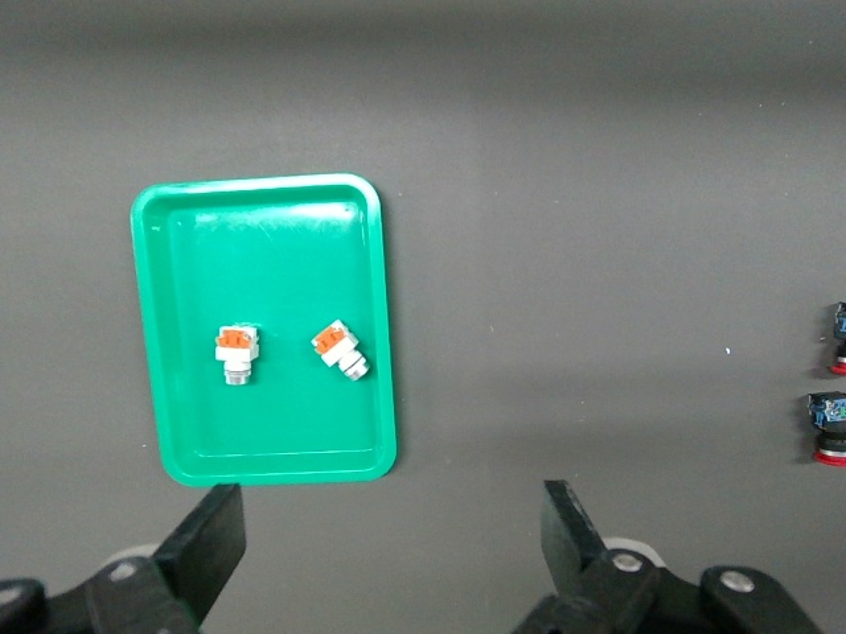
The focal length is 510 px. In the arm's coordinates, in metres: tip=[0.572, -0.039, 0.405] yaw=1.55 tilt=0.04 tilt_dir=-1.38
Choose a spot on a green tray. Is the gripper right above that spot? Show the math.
Green tray: pixel (280, 256)
Spot straight below the gripper: (432, 342)
Error right in the picture ≈ -0.165 m
Error up in the picture ≈ 0.100 m
Picture right, in the arm's axes = (cos(yaw), sin(yaw)) = (cos(1.55), sin(1.55)) = (0.021, 1.000)
Picture up, in the arm's axes = (-sin(yaw), cos(yaw)) = (-1.000, 0.021)
Move = error right × picture right + error up × picture up = -0.165 × (0.021, 1.000) + 0.100 × (-1.000, 0.021) = (-0.103, -0.163) m
Target = tip + move = (0.572, -0.039) + (-0.103, -0.163) = (0.469, -0.202) m
Distance to move = √((-0.103)² + (-0.163)²) = 0.193 m
Lined up (within 0.02 m)? 0.193 ≥ 0.02, so no
